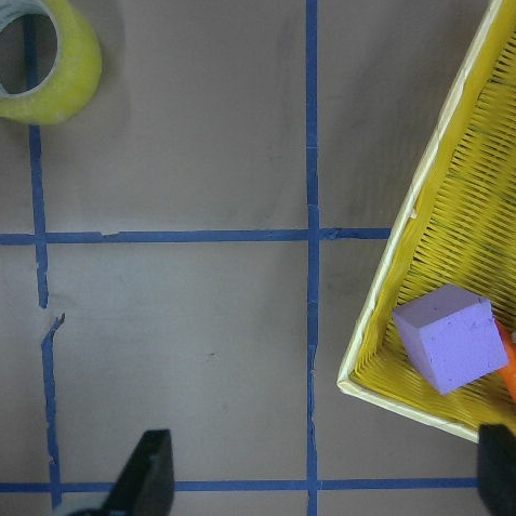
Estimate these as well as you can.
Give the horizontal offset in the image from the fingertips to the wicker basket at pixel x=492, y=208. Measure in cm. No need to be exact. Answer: 17 to the right
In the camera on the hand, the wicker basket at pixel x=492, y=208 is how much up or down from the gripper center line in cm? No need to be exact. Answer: 7 up
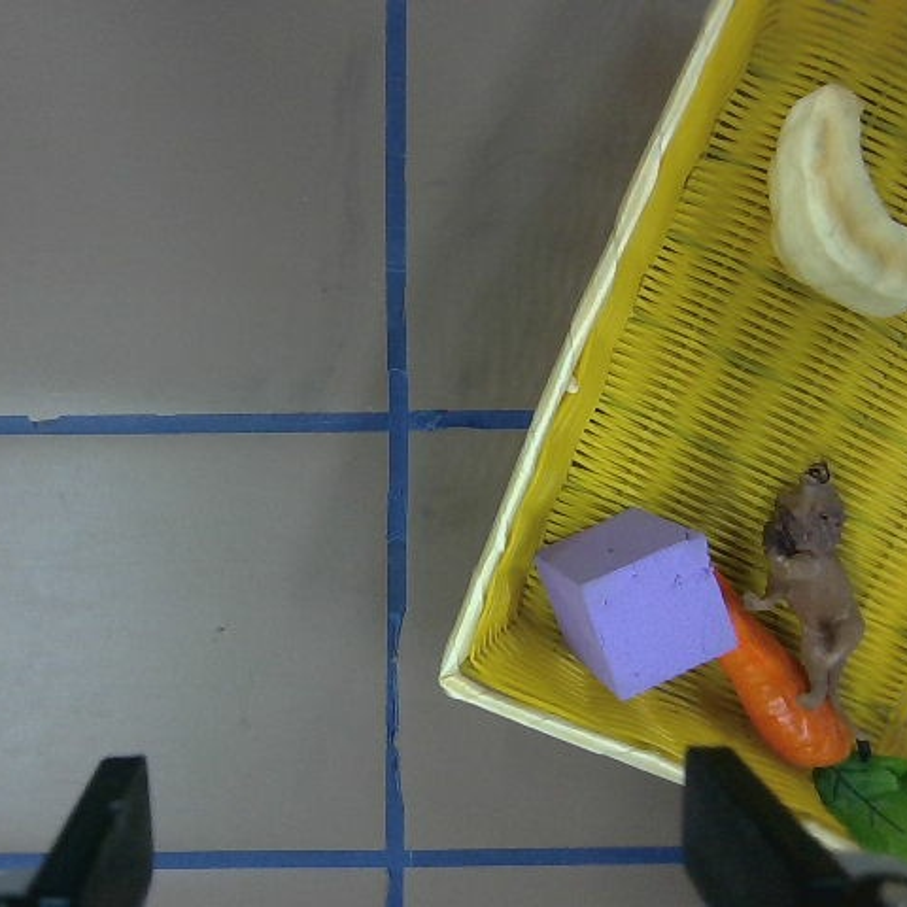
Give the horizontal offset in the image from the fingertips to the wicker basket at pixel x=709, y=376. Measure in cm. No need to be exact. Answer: 17 to the right
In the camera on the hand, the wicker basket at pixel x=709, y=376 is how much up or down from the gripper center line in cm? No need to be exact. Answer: 7 up
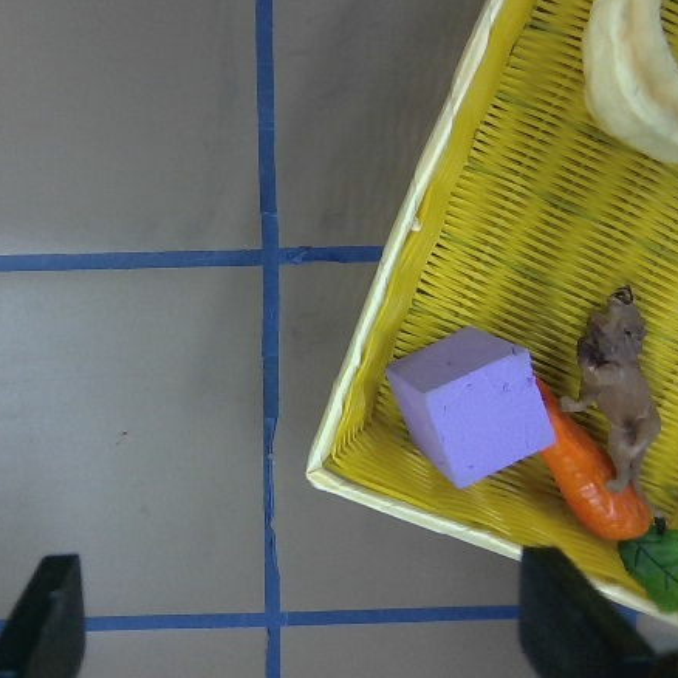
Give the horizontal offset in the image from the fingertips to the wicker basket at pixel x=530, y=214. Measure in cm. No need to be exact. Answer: 16 to the right
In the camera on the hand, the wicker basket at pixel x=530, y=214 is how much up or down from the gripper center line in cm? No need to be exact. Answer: 9 up
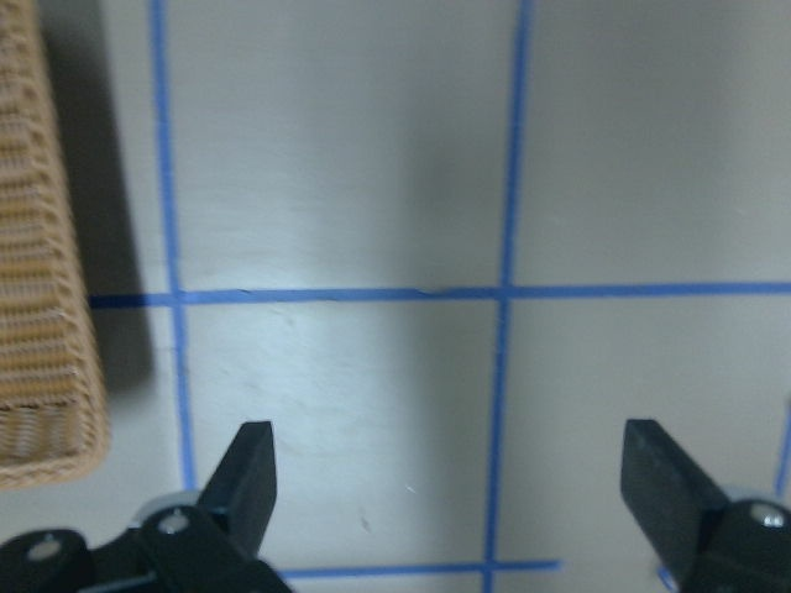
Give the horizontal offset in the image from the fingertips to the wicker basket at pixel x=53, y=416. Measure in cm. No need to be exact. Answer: 27 to the left
